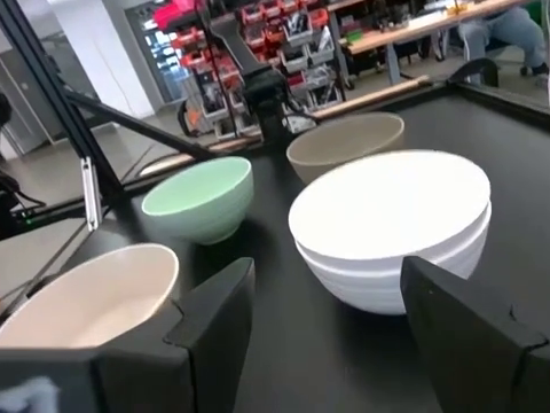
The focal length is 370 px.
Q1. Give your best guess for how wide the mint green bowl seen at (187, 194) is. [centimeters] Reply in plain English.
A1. For the mint green bowl seen at (187, 194), the width is 12.0cm.

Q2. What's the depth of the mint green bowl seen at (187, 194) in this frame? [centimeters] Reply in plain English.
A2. The scene depth at the mint green bowl seen at (187, 194) is 54.0cm.

